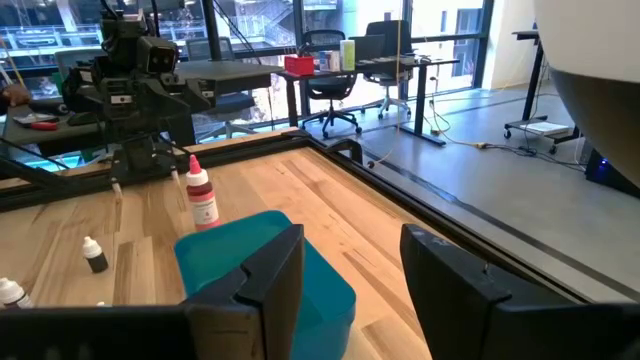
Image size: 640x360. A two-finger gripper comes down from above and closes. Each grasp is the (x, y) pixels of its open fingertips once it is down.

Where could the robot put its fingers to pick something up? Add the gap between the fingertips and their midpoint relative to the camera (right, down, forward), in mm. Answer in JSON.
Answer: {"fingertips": [[73, 273], [115, 248]], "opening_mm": 53, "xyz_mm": [-292, 100, 408]}

